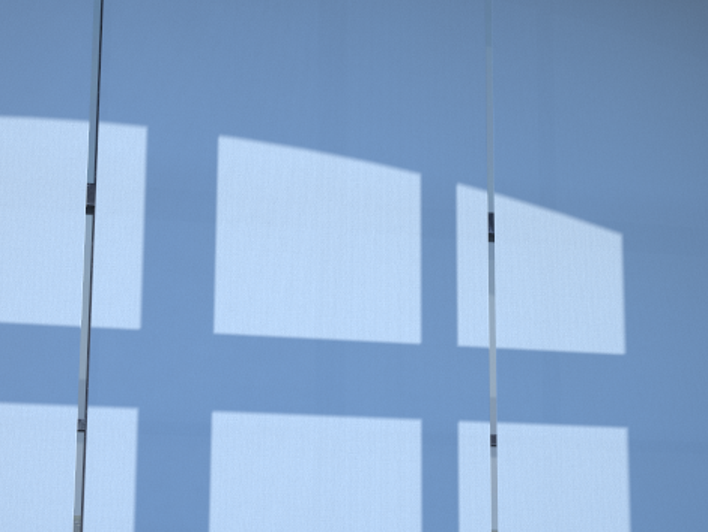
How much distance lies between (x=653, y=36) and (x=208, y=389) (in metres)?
2.06

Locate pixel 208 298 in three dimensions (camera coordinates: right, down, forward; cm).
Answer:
(-47, 10, 425)

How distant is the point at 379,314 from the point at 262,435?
1.84 feet

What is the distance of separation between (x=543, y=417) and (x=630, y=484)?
37 centimetres

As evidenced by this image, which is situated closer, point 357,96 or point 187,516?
point 187,516

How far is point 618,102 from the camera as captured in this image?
4776 mm

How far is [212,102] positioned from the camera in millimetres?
4401

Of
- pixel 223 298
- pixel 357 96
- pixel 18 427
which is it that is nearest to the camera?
pixel 18 427

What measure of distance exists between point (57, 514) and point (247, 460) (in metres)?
0.61

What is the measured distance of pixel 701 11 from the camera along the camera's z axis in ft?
16.2

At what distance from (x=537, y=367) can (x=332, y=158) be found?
98cm

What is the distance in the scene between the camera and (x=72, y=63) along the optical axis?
431cm

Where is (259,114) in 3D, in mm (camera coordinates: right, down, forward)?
(-314, -495, 4430)

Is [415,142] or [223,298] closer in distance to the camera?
[223,298]

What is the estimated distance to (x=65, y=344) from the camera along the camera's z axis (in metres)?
4.10

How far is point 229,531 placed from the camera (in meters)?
4.09

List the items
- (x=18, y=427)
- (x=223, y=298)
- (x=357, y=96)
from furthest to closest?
(x=357, y=96), (x=223, y=298), (x=18, y=427)

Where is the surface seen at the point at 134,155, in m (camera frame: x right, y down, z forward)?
(-0.71, -0.35, 4.29)

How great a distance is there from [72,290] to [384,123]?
1192 mm

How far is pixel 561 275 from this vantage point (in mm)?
4571

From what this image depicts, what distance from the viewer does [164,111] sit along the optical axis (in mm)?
4354

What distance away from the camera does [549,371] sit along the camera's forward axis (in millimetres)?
4482
